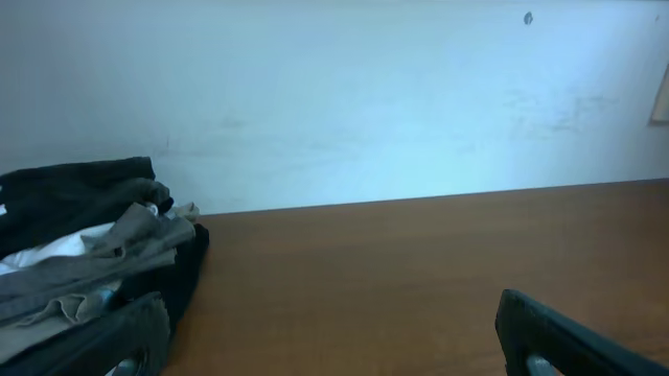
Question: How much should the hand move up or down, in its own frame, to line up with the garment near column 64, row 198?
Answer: 100 mm down.

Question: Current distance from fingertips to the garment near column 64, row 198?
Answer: 403 mm.

